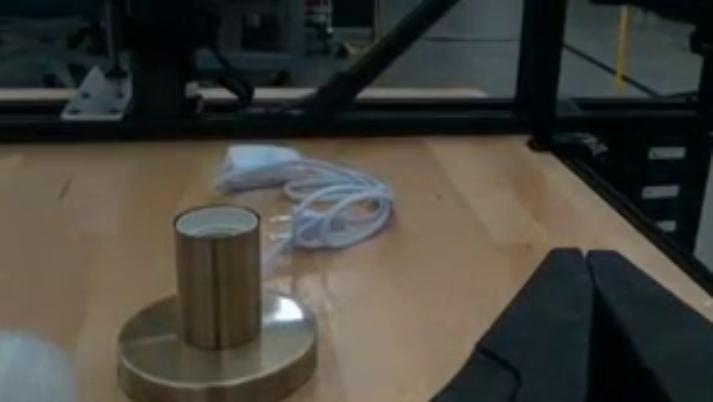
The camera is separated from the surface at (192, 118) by 752 mm.
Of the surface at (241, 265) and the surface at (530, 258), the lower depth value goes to the surface at (241, 265).
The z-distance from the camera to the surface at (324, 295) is 487 mm.
